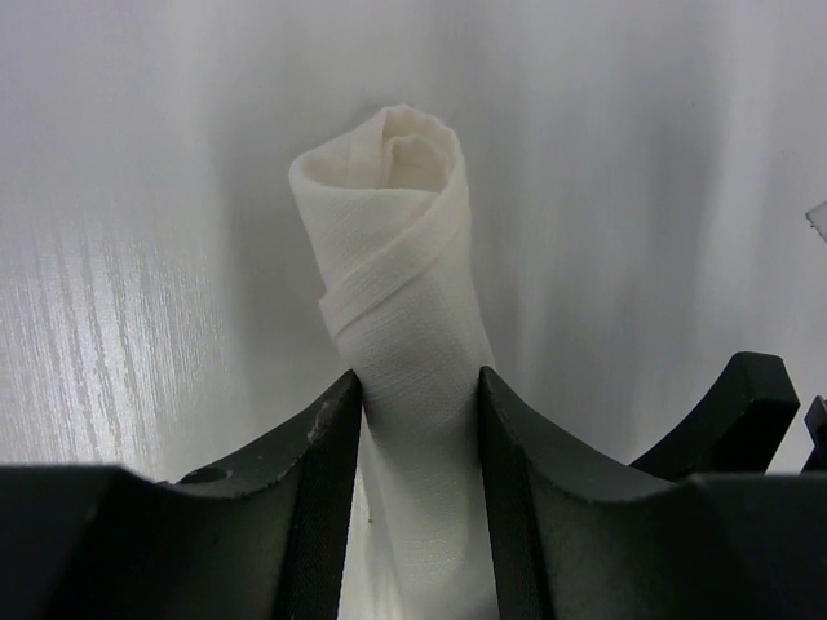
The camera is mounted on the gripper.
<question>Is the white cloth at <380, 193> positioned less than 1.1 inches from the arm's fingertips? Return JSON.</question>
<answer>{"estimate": false}</answer>
